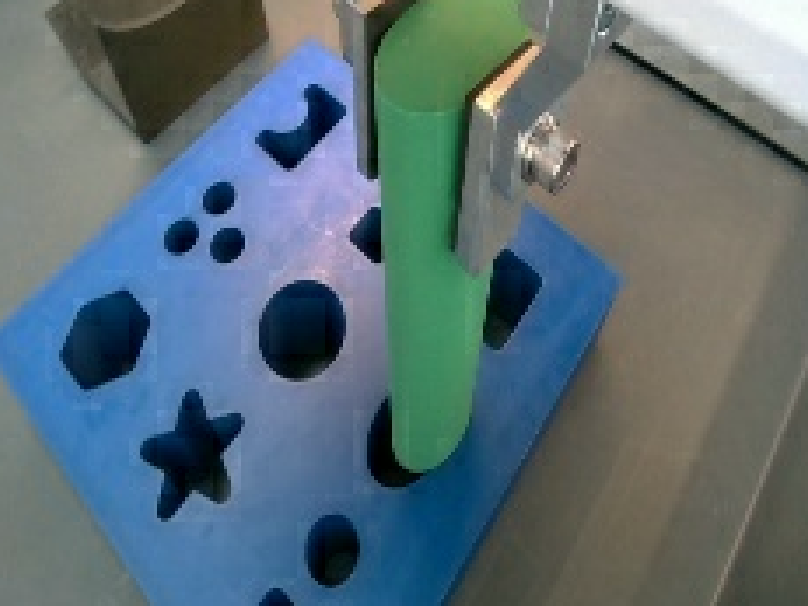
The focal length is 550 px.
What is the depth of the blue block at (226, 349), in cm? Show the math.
Physical size ≈ 22.7 cm
Edge pixels: (90, 245), (477, 541)
Apparent size = sqrt((477 - 90)^2 + (541 - 245)^2) = 487 px
Depth = focal length * physical size / apparent size = 550 * 22.7 / 487 = 25.6 cm
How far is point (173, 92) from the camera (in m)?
0.388
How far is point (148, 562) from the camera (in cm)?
22.3
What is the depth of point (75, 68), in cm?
42.3
